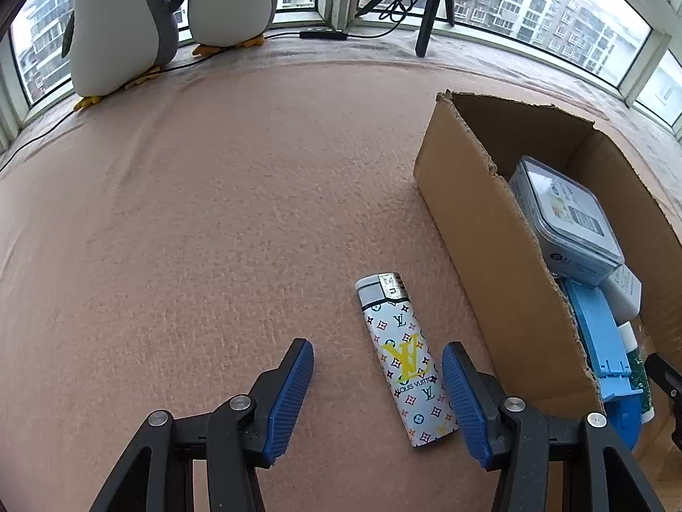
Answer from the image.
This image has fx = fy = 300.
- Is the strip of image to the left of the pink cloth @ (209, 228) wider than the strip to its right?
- no
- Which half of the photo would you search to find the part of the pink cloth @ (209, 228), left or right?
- left
